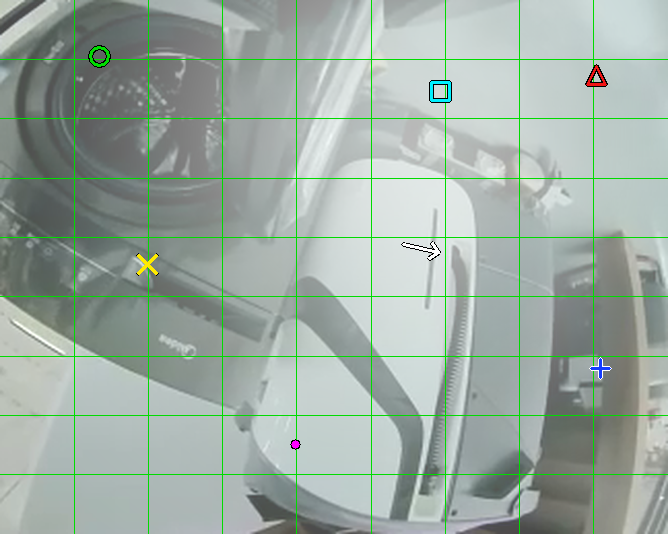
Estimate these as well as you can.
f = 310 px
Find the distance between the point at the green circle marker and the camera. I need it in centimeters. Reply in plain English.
It's 33.8 cm away.
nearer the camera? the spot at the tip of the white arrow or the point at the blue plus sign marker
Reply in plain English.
That would be the spot at the tip of the white arrow.
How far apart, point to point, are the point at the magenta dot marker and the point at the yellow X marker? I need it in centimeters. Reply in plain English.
Around 43.9 cm, point to point.
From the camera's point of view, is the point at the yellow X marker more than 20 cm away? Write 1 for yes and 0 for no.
1
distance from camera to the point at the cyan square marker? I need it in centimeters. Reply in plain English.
Depth: 76.5 cm.
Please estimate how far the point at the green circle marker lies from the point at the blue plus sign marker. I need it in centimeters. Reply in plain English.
I'd say 196.1 cm.
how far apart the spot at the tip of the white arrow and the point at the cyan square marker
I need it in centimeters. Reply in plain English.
They're about 47.8 cm apart.
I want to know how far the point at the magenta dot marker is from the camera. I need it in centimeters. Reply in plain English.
It's about 58.9 cm away.
